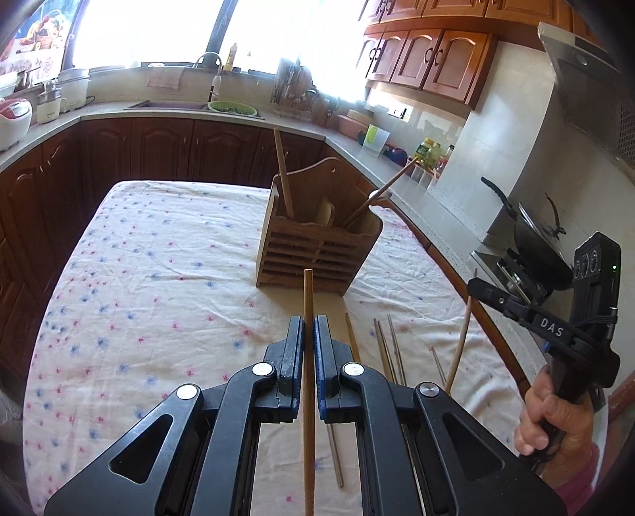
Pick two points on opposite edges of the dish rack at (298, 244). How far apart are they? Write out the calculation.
Physical size: about 18.9 cm
Opposite edges: (314, 289), (328, 157)
Size in the image = sqrt((328 - 314)^2 + (289 - 157)^2) = 133 px
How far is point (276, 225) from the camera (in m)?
0.28
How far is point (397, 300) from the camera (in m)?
0.41
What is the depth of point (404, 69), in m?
0.97
